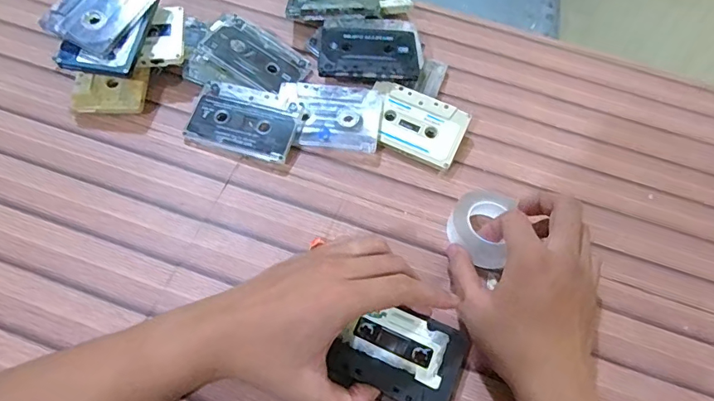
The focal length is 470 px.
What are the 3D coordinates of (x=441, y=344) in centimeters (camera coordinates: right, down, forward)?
(6.0, 10.3, 34.2)

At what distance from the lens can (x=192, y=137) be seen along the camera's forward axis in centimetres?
43.2

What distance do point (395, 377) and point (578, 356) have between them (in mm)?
118

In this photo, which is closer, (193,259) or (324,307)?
(324,307)

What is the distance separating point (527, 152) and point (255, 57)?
0.958 ft

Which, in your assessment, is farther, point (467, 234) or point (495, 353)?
point (467, 234)

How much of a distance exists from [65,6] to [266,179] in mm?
235

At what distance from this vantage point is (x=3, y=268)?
0.356 metres

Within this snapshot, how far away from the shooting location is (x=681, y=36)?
2.925 ft

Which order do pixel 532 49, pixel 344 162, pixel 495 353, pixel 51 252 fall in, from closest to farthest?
pixel 495 353 < pixel 51 252 < pixel 344 162 < pixel 532 49

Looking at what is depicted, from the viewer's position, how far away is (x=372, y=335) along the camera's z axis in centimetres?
34.5

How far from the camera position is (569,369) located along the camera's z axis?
0.973 ft

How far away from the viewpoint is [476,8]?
1.823 meters

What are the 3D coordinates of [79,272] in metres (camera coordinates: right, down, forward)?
(-0.214, 0.056, 0.359)

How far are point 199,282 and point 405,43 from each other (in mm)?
304

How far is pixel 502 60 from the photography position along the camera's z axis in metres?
0.537

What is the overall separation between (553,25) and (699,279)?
162.4 centimetres

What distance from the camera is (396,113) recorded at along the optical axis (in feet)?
1.490

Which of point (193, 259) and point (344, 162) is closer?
point (193, 259)

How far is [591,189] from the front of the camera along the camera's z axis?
455 millimetres

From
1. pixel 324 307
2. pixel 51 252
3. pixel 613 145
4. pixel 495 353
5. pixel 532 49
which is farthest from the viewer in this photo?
pixel 532 49

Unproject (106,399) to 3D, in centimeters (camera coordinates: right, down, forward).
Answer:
(-14.0, 11.2, 26.3)

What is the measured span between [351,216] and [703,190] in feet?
1.125
